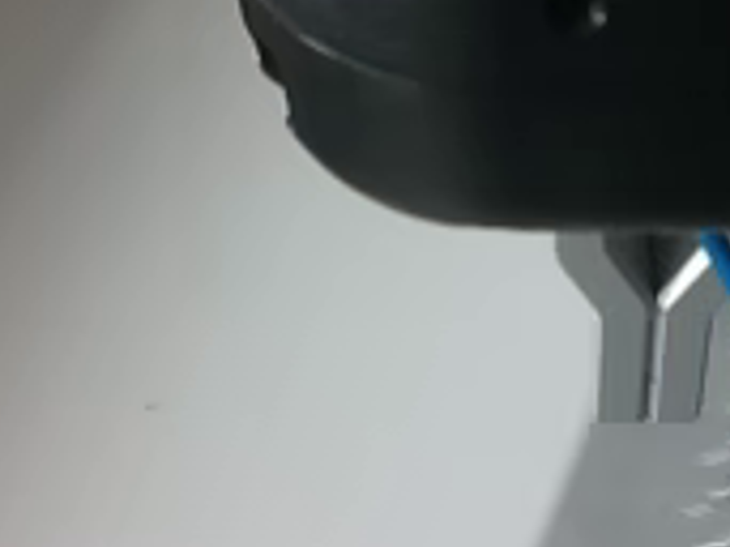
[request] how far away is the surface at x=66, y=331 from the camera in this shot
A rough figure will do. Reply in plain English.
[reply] It's 1.7 m away.
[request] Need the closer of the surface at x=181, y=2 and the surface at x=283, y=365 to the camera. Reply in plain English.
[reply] Looks like the surface at x=283, y=365.
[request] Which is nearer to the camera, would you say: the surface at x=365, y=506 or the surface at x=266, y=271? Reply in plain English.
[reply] The surface at x=365, y=506 is closer.
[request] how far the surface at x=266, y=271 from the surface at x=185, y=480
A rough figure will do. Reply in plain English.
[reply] Best guess: 0.3 m.
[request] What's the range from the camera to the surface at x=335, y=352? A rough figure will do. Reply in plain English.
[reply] Around 1.4 m.
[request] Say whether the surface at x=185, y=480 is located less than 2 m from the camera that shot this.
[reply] yes
